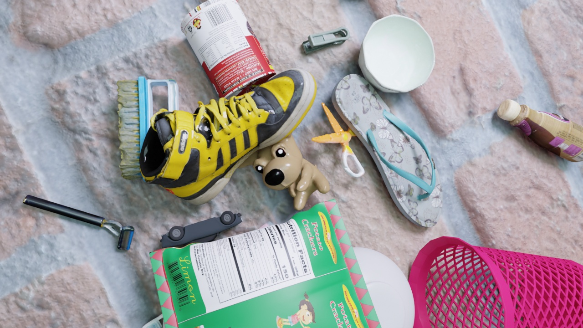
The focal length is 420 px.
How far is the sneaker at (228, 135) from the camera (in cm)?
50.9
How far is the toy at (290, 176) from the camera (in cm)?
57.5
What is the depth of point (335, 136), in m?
0.614
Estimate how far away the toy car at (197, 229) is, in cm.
56.7
